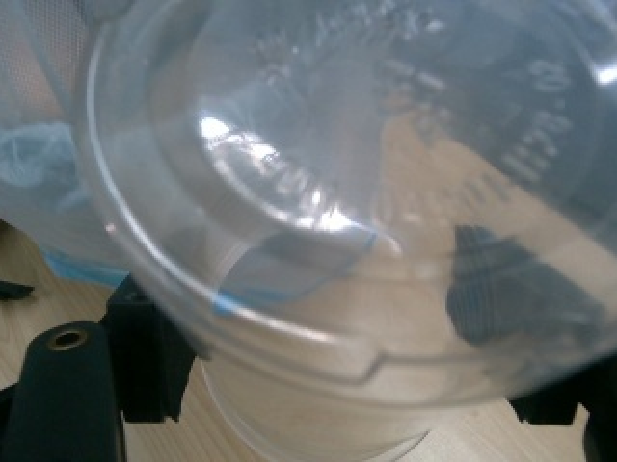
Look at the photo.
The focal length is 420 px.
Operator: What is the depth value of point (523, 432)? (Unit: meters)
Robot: 0.347
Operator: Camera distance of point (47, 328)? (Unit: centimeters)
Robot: 38.5
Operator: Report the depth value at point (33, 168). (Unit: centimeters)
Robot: 14.7
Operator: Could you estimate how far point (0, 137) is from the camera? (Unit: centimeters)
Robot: 15.0
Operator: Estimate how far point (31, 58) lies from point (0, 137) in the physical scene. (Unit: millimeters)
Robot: 163
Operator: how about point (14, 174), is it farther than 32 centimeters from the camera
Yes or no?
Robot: no
